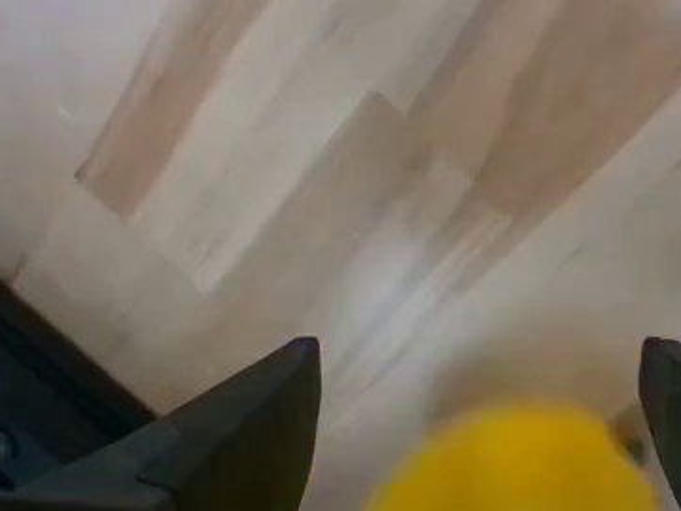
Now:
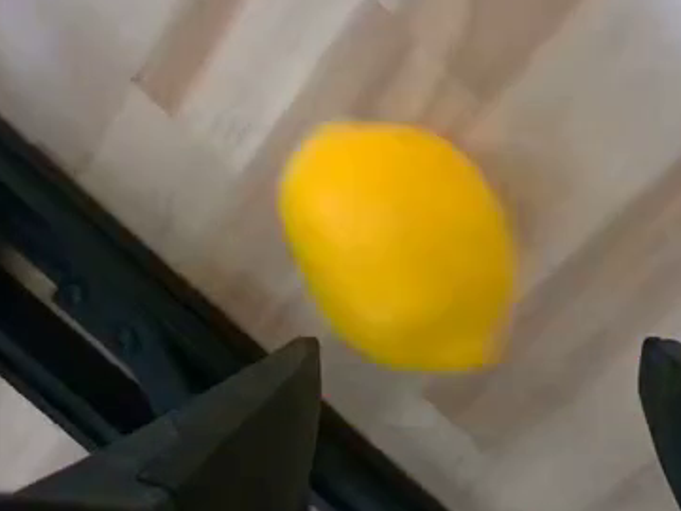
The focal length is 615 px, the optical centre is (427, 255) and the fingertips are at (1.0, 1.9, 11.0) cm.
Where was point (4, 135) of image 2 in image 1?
out of view
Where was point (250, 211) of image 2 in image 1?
[223, 333]
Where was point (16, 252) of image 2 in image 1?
out of view
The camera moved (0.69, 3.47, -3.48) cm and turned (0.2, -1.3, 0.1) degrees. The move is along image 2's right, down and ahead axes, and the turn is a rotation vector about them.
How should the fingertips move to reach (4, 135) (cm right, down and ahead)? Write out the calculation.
Same point in image 1: out of view, so can't triangulate
Depth ≈ 19.8 cm
Right of the camera ≈ -13.8 cm
Down from the camera ≈ -3.9 cm
Offset = (right, down, depth) − fingertips = (-13.8, -3.9, 19.8) − (1.0, 1.9, 11.0) = (-14.8, -5.8, 8.8) cm
Between the fingers? no
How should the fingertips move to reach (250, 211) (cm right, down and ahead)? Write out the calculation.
Same point in image 1: (223, 333)
Lens distortion: small
With the camera's turn undone = (223, 333) rotated by (-0.2, 1.3, -0.1) degrees = (238, 335)
Disparity in y = 335 − 211 = 124 px
Pixels from centre = 335 − 255 = 80 px
Depth = (focal length × move down − pixels from centre × move ahead) / disparity = (615 × 3.47 − 80 × (-3.48)) / 124 = (2134.05 − (-278.4)) / 124 = 2412.45 / 124 = 19.5 cm
Right of the camera = (x − centre x) × depth / focal length = (250 − 427) × 19.5 / 615 = -5.6 cm
Down from the camera = (y − centre y) × depth / focal length = (211 − 255) × 19.5 / 615 = -1.4 cm
Offset = (right, down, depth) − fingertips = (-5.6, -1.4, 19.5) − (1.0, 1.9, 11.0) = (-6.6, -3.3, 8.5) cm
Between the fingers? no
